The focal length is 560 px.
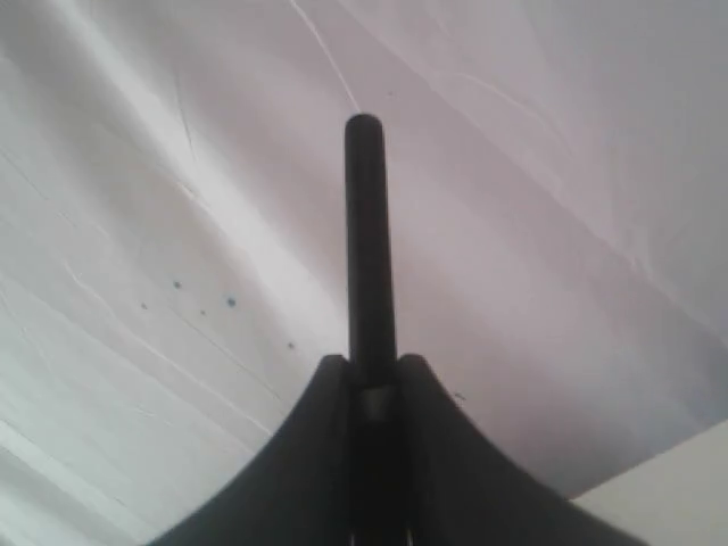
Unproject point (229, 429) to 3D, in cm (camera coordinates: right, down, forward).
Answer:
(-17.1, 23.1, 72.2)

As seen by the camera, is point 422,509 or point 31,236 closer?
point 422,509

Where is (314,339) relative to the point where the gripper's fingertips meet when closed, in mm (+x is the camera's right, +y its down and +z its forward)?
(-54, 65, 494)

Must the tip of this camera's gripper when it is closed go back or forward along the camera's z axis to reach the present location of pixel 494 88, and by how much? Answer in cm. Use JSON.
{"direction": "forward", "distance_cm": 32.3}

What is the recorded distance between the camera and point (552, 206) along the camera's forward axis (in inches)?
18.72

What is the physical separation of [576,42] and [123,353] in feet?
2.000

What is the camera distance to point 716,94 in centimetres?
40.7

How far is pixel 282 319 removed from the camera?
614 mm

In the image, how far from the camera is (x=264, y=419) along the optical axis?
2.289 ft

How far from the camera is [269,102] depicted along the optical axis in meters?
0.494

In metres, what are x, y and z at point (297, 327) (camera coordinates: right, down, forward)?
(-0.071, 0.085, 0.613)

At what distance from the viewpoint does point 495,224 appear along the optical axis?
49.4 cm

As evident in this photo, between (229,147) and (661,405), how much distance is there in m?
0.473

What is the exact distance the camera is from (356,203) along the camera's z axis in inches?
4.73

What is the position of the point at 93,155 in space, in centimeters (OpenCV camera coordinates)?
(-27.3, -9.6, 57.4)

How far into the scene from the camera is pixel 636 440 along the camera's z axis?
56.0 centimetres

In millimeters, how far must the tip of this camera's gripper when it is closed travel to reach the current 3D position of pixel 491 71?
375

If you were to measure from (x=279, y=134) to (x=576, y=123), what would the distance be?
0.821 ft

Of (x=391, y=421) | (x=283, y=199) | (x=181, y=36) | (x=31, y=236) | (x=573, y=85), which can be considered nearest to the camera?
(x=391, y=421)

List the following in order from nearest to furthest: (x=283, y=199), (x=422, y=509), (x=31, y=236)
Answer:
1. (x=422, y=509)
2. (x=283, y=199)
3. (x=31, y=236)

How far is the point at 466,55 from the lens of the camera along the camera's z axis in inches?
17.19

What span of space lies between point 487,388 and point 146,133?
42.3 cm

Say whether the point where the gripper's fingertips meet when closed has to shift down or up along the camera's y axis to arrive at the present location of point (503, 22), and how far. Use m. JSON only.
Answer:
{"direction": "up", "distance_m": 0.203}

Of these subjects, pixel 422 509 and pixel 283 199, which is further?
pixel 283 199

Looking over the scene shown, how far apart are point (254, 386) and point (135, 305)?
169mm

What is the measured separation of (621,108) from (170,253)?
0.458 m
